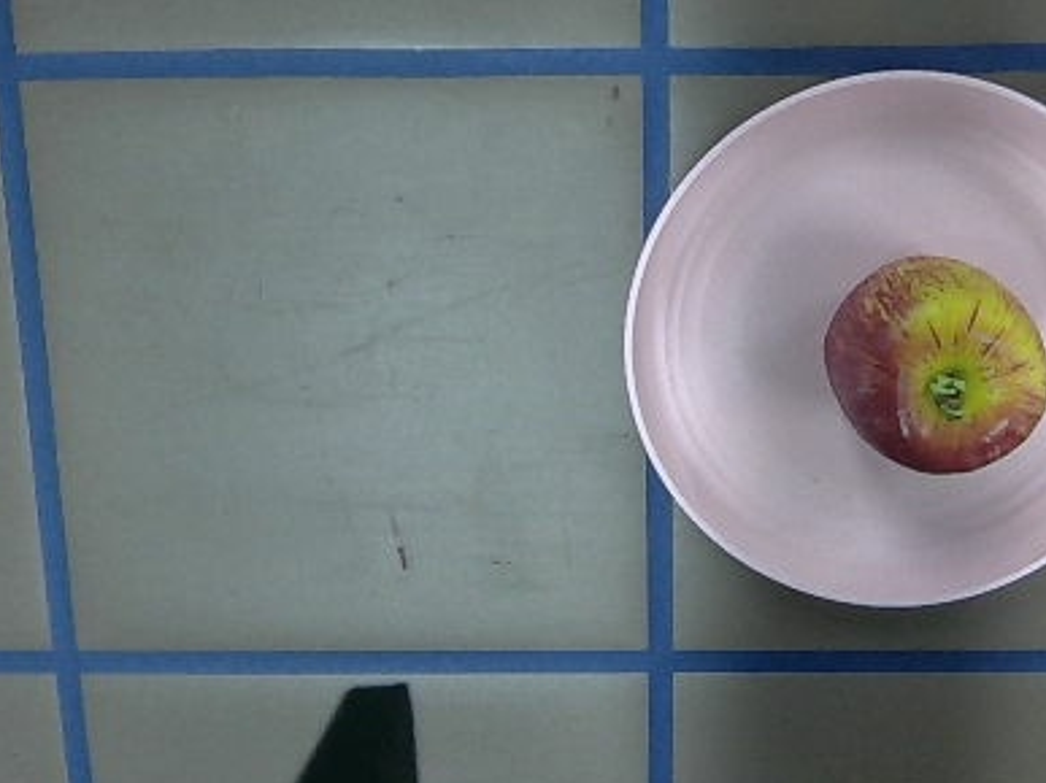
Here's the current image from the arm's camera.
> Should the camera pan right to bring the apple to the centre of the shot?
yes
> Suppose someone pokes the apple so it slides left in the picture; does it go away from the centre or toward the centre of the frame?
toward the centre
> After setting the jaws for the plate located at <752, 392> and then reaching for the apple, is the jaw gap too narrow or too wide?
too wide
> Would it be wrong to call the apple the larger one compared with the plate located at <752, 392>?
yes
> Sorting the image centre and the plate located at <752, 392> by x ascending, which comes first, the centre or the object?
the centre
